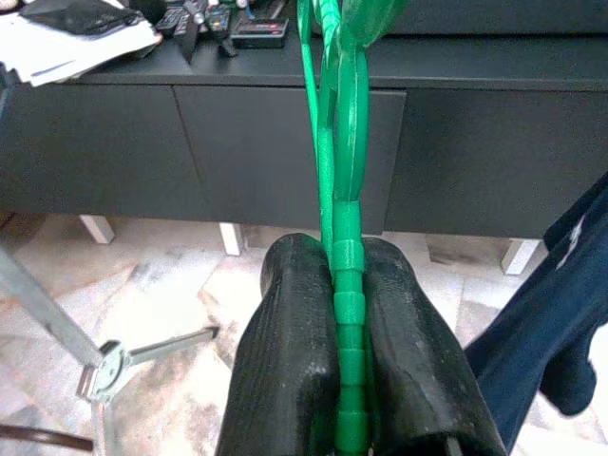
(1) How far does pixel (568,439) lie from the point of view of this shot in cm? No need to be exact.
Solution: 73 centimeters or so.
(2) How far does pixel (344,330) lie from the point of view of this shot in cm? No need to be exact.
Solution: 7 centimeters or so.
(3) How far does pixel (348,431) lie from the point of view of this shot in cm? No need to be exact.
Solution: 6 centimeters or so.
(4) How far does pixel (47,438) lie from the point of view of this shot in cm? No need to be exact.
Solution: 68 centimeters or so.
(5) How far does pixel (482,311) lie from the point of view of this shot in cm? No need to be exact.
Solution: 90 centimeters or so.
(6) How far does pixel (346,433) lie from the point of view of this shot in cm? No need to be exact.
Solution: 6 centimeters or so.
